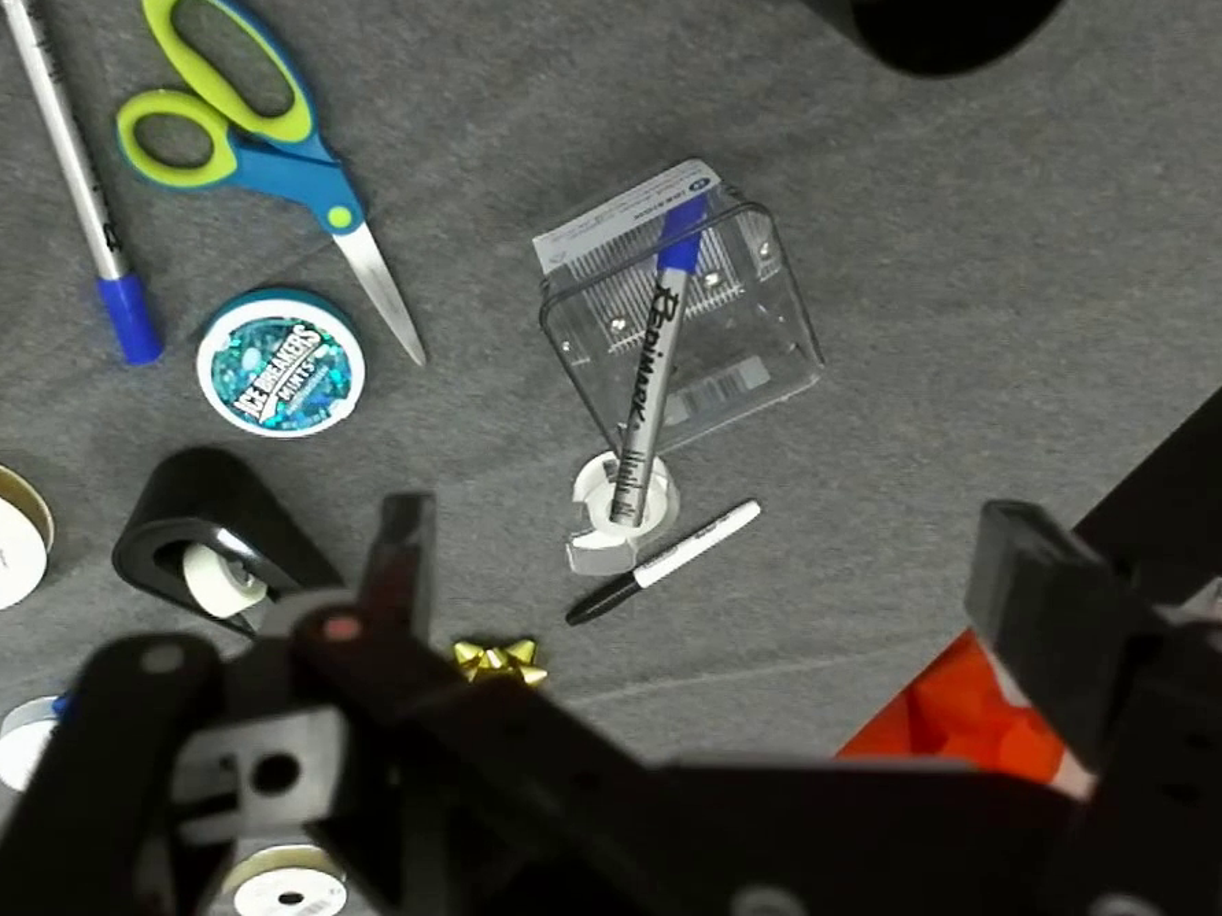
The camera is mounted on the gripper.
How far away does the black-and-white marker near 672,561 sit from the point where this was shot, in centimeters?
60.8 cm.
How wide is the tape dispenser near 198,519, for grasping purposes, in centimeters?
7.5 cm.
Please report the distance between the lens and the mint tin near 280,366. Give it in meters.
0.479 m.
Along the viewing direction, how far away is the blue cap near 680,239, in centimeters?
43.8 cm.
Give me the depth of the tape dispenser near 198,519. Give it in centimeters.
47.5 cm.
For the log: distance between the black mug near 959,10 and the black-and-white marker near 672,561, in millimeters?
342 mm.
